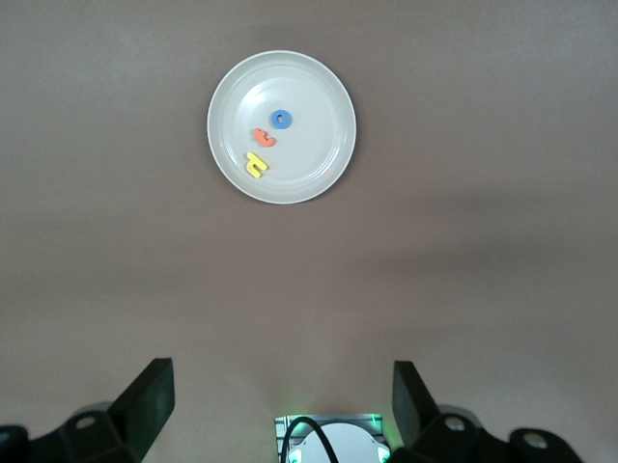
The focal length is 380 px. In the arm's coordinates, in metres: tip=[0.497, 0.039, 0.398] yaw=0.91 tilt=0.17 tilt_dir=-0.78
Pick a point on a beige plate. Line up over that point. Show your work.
Beige plate: pixel (309, 184)
Where the gripper would land: (306, 198)
Error right in the image ≈ 0.005 m
Error up in the image ≈ 0.018 m
Image right, in the arm's axes = (cos(yaw), sin(yaw)) = (cos(0.91), sin(0.91)) = (0.614, 0.790)
Image up, in the arm's axes = (-sin(yaw), cos(yaw)) = (-0.790, 0.614)
Move = error right × image right + error up × image up = 0.005 × (0.614, 0.790) + 0.018 × (-0.790, 0.614) = (-0.011, 0.015) m
Goal = tip + move = (0.497, 0.039) + (-0.011, 0.015) = (0.486, 0.054) m
Distance to move = √((-0.011)² + 0.015²) = 0.019 m
Already lined up (within 0.02 m)? 0.019 < 0.02, so yes
